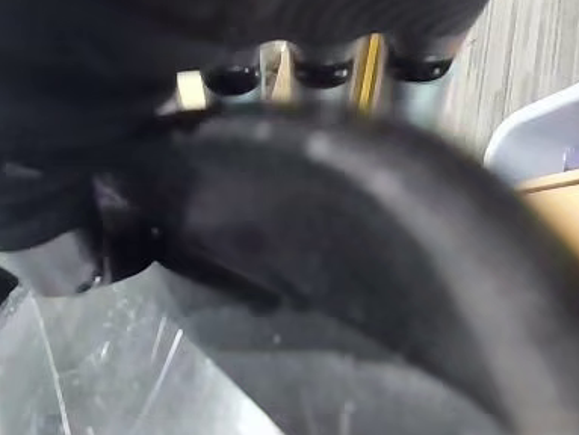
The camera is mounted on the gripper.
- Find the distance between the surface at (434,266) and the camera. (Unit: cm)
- Approximately 8.6 centimeters.
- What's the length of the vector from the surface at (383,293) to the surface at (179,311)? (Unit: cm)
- Approximately 5.2 centimeters.
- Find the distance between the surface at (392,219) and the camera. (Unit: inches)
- Approximately 3.4 inches.
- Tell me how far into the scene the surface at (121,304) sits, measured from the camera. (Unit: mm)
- Approximately 140 millimeters.
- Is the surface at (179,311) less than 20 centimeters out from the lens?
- Yes.
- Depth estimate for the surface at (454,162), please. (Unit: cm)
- Approximately 9.4 centimeters.
